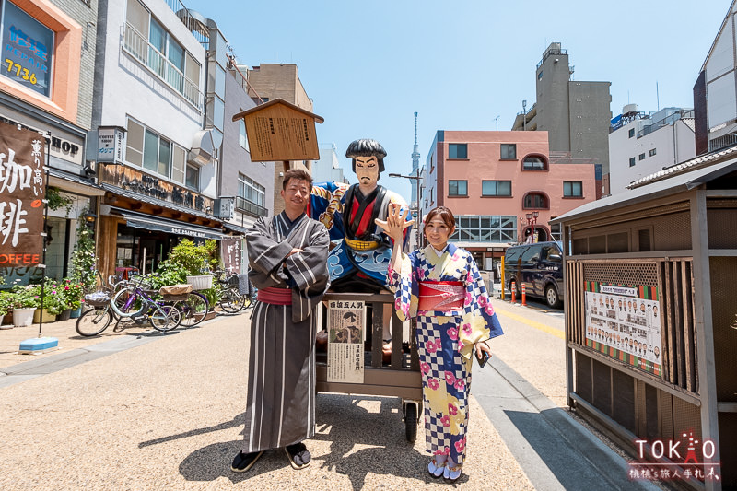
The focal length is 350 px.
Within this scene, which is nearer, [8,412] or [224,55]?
[8,412]

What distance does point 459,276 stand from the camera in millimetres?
2406

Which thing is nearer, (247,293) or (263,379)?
(263,379)

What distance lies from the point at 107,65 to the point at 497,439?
1247 centimetres

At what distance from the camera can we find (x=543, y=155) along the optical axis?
2994 cm

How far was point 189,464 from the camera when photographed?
243 cm

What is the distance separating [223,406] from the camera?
11.6 ft

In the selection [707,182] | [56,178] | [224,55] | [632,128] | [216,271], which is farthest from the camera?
[632,128]

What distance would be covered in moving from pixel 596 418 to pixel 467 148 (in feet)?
98.9

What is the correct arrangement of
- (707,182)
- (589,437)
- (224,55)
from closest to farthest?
(707,182) < (589,437) < (224,55)

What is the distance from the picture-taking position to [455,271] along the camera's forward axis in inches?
95.3

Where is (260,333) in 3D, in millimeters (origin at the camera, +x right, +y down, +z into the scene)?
(-762, 616, 2436)

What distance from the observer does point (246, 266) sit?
59.1 feet

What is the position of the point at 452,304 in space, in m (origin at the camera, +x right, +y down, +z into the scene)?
(0.58, 0.41, 2.39)

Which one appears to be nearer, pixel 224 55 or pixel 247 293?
pixel 247 293

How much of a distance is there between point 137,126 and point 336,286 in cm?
1109

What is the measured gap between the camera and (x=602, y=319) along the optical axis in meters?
2.92

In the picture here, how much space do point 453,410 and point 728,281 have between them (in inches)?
73.8

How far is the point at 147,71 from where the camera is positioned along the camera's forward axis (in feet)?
36.3

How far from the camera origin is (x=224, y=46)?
15.9m

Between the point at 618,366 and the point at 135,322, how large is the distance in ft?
29.0

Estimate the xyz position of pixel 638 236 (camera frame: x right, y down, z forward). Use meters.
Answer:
(2.07, -0.07, 2.64)

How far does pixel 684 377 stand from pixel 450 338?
1.40 metres
